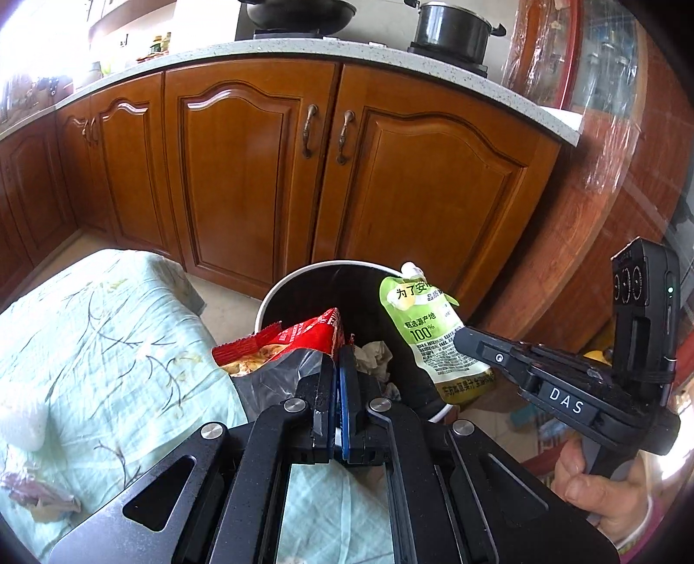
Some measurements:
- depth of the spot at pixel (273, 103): 17.1 inches.
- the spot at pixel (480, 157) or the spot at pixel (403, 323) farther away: The spot at pixel (480, 157).
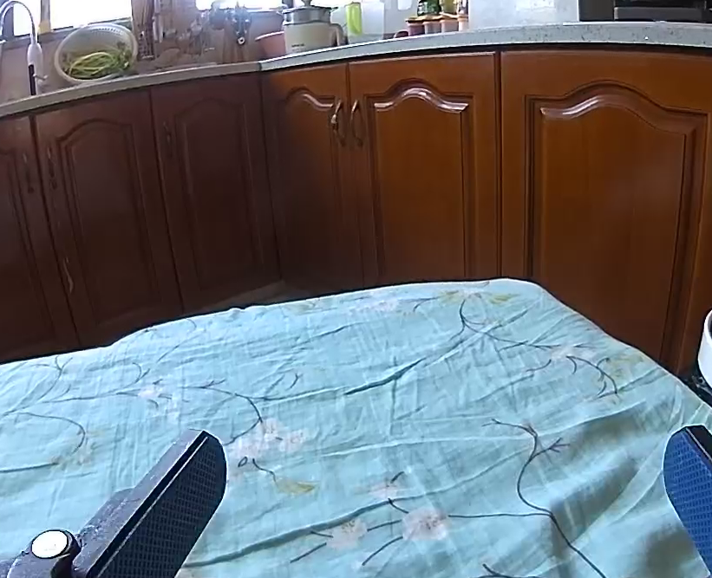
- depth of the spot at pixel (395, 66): 42.7 inches.
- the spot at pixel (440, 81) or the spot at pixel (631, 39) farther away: The spot at pixel (440, 81).
